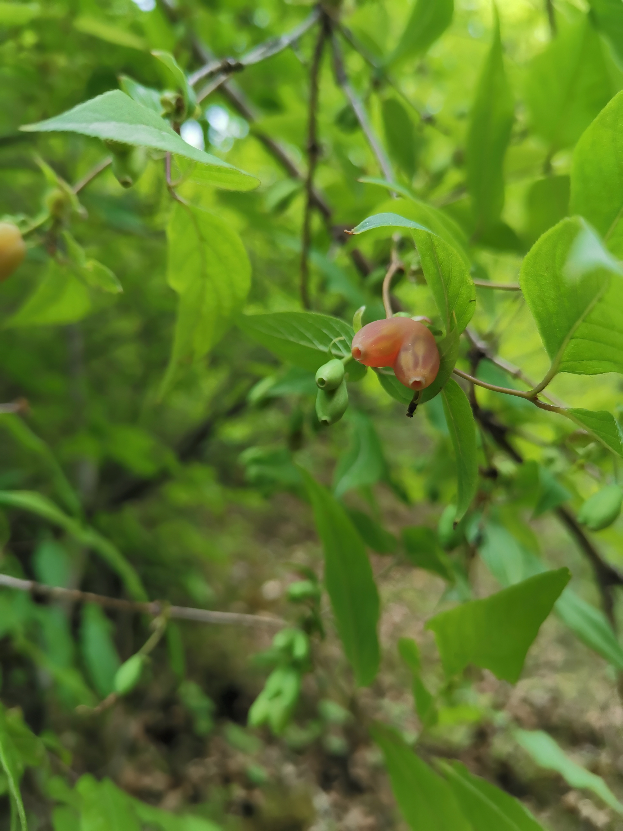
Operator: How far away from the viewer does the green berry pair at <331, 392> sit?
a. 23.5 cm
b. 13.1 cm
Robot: b
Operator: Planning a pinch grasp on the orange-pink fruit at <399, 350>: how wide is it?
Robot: 1.1 cm
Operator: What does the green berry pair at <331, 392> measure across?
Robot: 0.6 cm
